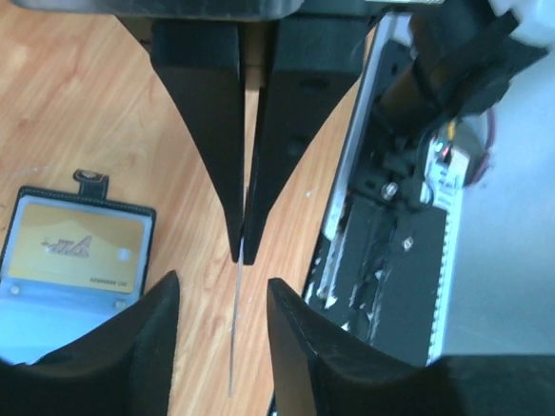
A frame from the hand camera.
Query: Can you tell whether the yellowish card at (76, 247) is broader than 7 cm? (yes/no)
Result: no
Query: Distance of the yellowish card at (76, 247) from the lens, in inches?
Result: 11.5 in
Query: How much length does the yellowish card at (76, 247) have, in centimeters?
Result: 8.6 cm
